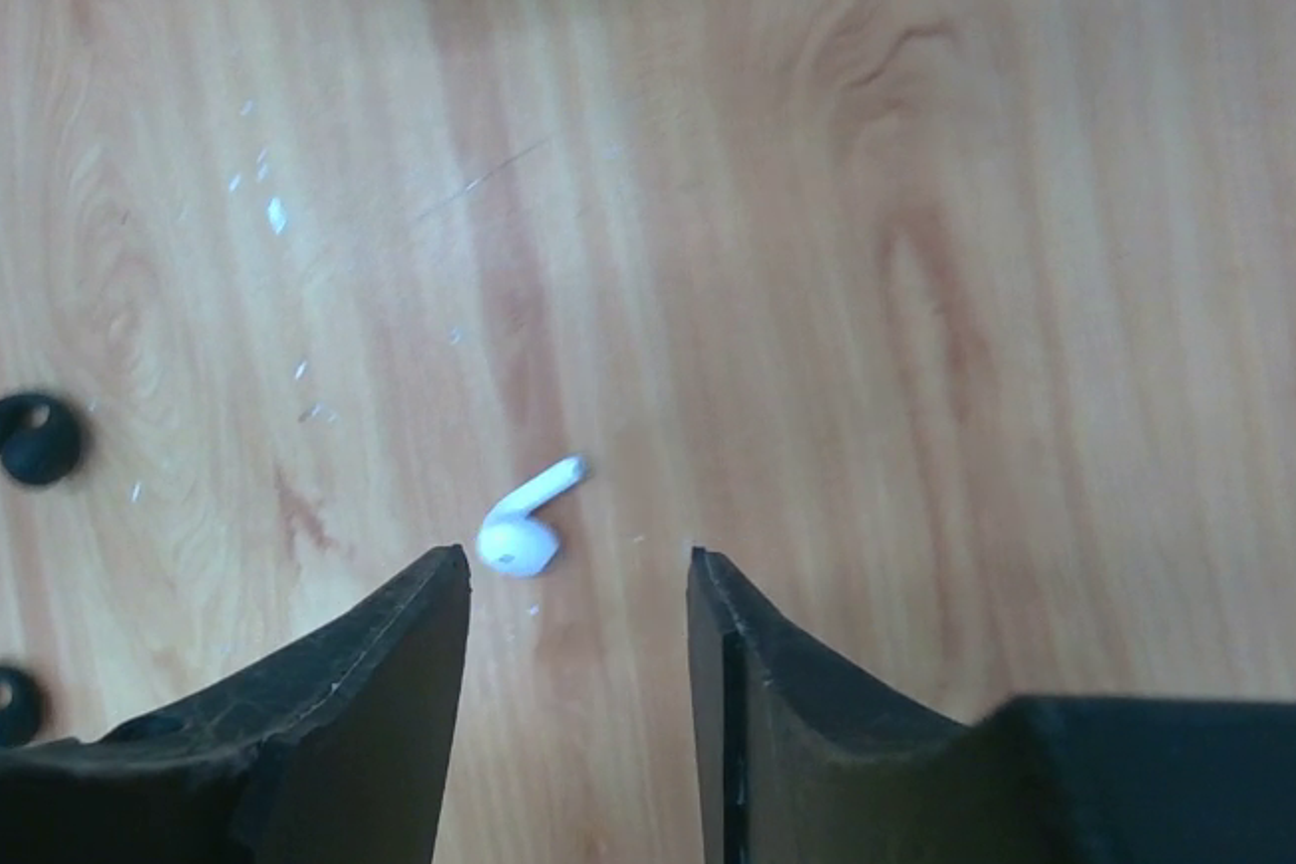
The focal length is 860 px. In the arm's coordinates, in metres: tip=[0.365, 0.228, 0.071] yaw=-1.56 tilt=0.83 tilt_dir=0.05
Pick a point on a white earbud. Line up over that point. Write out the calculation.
White earbud: at (513, 541)
Where the gripper would land: (590, 534)
Error right in the picture ≈ -0.017 m
Error up in the picture ≈ -0.001 m
Picture right, in the arm's axes = (cos(yaw), sin(yaw)) = (cos(-1.56), sin(-1.56)) = (0.011, -1.000)
Picture up, in the arm's axes = (-sin(yaw), cos(yaw)) = (1.000, 0.011)
Move = error right × picture right + error up × picture up = -0.017 × (0.011, -1.000) + (-0.001) × (1.000, 0.011) = (-0.001, 0.017) m
Target = tip + move = (0.365, 0.228) + (-0.001, 0.017) = (0.364, 0.245) m
Length of the move = √((-0.001)² + 0.017²) = 0.017 m
Lined up before moving (within 0.02 m)? 0.017 < 0.02, so yes
